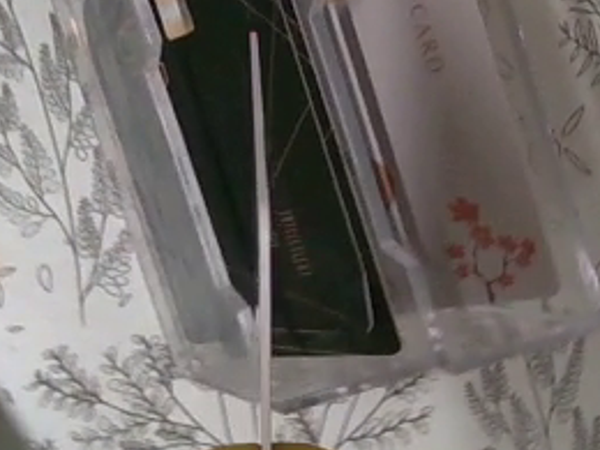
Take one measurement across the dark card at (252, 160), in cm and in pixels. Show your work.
True size ≈ 3.0 cm
Edges: (198, 178), (332, 135)
Size in the image = sqrt((332 - 198)^2 + (178 - 135)^2) = 141 px
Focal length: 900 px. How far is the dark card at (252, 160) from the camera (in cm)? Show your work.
Distance = focal length * true size / size in the image = 900 * 3.0 / 141 = 19.1 cm
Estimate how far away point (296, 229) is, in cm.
18.9
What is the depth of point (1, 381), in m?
0.22
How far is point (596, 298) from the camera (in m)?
0.17
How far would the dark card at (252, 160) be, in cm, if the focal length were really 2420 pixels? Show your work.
Distance = focal length * true size / size in the image = 2420 * 3.0 / 141 = 51.5 cm
